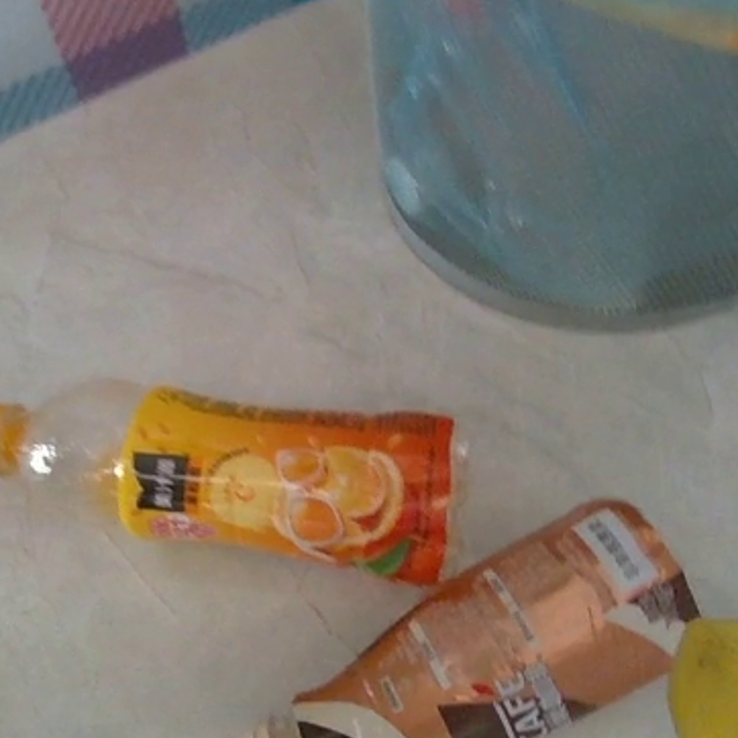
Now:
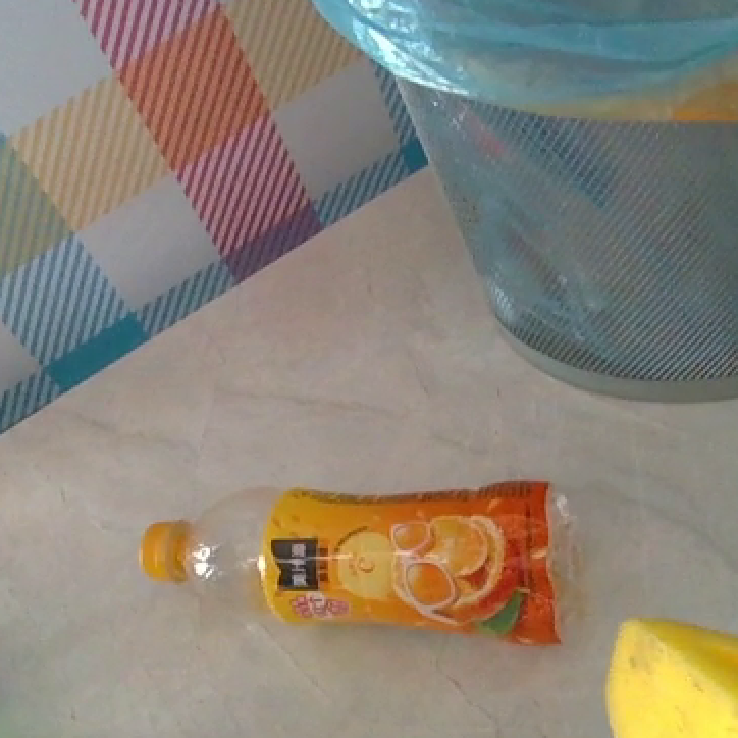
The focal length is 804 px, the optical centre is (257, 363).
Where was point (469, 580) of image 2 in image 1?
[361, 521]
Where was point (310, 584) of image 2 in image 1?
[176, 505]
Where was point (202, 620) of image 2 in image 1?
[30, 516]
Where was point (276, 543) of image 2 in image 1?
[139, 456]
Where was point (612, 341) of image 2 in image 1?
[523, 259]
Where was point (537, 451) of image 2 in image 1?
[420, 362]
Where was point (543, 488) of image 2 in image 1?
[448, 426]
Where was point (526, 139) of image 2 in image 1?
[522, 22]
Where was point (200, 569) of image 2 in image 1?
[37, 467]
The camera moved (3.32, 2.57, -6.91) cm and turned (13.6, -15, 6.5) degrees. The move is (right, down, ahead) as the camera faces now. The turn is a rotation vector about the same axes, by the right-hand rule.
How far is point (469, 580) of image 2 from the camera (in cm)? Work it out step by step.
Match in image 1: (361, 521)
Lens distortion: small
Without the rotation = (361, 521) rotated by (-13.6, 15, -6.5) degrees = (640, 727)
Disparity in x = 640 - 469 = 171 px
Pixels from centre = 640 - 257 = 383 px
Depth = (focal length * move right - pixels from centre * move ahead) / disparity = (804 * 3.32 - 383 * (-6.91)) / 171 = (2669.28 - (-2646.53)) / 171 = 5315.81 / 171 = 31.1 cm
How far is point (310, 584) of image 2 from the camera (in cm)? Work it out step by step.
Match in image 1: (176, 505)
Lens distortion: small
Without the rotation = (176, 505) rotated by (-13.6, 15, -6.5) degrees = (420, 715)
Disparity in y = 715 - 584 = 131 px
Pixels from centre = 715 - 363 = 352 px
Depth = (focal length * move down - pixels from centre * move ahead) / disparity = (804 * 2.57 - 352 * (-6.91)) / 131 = (2066.28 - (-2432.32)) / 131 = 4498.6 / 131 = 34.3 cm
